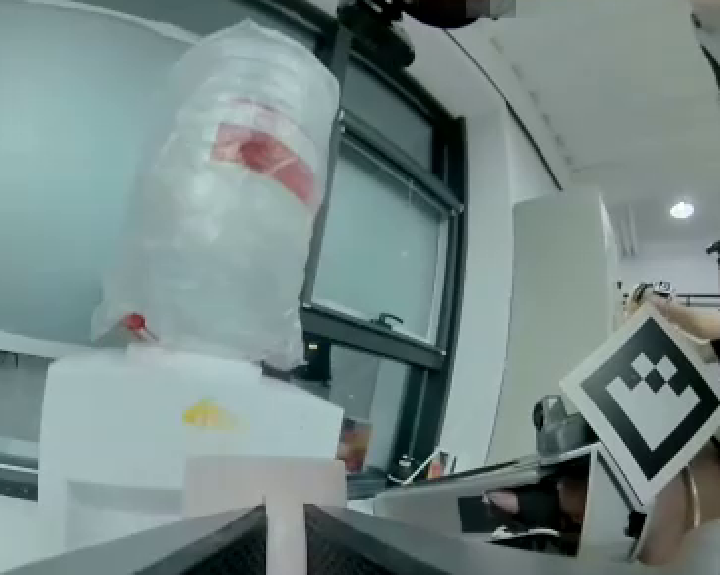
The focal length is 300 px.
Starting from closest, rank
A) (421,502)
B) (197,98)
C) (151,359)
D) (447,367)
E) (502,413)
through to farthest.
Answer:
(421,502), (151,359), (197,98), (502,413), (447,367)

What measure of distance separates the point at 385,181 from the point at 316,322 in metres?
0.787

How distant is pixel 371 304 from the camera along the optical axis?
126.1 centimetres

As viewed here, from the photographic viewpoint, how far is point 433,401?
140.5 cm

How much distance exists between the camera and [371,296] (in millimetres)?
1269

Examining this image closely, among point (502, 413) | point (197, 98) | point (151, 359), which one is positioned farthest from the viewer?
point (502, 413)

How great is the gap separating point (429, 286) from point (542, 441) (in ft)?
4.633

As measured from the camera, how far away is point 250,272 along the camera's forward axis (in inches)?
12.44

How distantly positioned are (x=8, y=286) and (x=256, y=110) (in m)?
0.782

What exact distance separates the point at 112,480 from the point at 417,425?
56.83 inches

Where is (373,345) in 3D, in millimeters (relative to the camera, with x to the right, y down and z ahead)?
(58, 224, 1166)

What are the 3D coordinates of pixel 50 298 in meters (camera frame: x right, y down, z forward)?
(-0.781, -0.021, 0.525)

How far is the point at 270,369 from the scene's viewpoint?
0.393 meters

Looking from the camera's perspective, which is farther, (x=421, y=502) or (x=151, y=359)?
(x=151, y=359)

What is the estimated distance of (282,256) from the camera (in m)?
0.349

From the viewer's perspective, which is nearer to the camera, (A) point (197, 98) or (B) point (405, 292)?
(A) point (197, 98)

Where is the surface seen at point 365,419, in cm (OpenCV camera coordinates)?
(5.3, 68.8, 149.8)

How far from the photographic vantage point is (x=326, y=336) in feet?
3.357

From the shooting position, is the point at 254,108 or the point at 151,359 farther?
the point at 254,108

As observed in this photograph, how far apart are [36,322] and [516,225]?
1882 millimetres

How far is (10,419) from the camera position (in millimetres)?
440

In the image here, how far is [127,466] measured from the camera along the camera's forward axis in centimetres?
16.2

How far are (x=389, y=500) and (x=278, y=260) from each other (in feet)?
0.901
